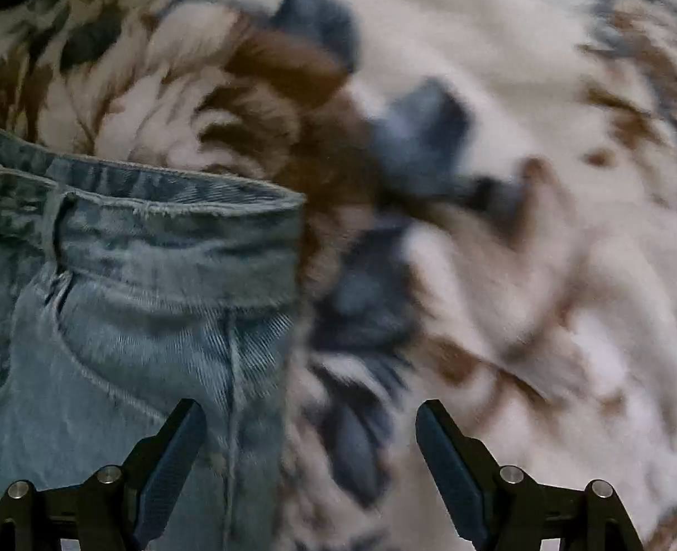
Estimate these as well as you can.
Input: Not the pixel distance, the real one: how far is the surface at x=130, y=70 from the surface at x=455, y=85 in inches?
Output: Roughly 5.0 inches
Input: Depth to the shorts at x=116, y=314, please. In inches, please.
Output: Roughly 5.0 inches
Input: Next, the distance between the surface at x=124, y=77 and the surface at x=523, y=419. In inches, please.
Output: Roughly 8.1 inches
